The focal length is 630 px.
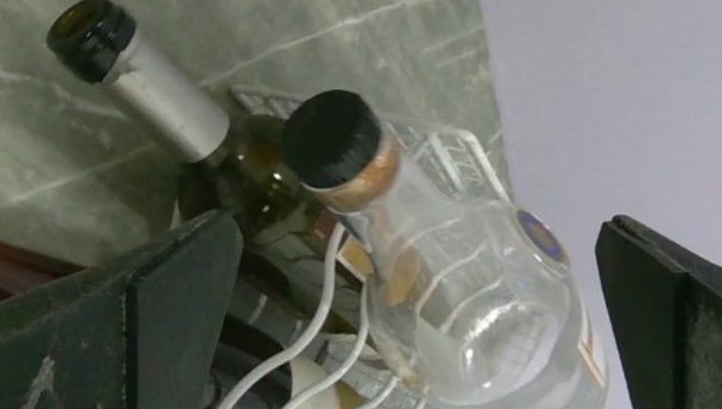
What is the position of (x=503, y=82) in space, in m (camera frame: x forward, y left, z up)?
(0.556, -0.131, 0.112)

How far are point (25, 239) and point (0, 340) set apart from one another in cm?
22.4

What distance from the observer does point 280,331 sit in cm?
38.2

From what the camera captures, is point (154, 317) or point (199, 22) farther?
point (199, 22)

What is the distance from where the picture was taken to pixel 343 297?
0.338m

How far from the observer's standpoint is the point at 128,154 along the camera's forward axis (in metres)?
0.306

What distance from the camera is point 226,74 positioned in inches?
13.16

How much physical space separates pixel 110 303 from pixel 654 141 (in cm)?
50.0

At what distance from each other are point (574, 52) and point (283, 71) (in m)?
0.259

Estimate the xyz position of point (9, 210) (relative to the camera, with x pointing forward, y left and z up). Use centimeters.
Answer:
(27.3, 14.1, -0.2)

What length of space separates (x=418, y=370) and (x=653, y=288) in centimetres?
16.5

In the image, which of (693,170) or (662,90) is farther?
(693,170)

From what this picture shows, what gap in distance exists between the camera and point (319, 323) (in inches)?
9.75

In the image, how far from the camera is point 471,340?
0.245m

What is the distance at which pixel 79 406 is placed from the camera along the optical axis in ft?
0.303

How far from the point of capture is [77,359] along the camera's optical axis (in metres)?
0.091

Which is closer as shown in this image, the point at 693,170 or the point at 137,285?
the point at 137,285

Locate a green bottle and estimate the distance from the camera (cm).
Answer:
[157,85], 24.2 cm
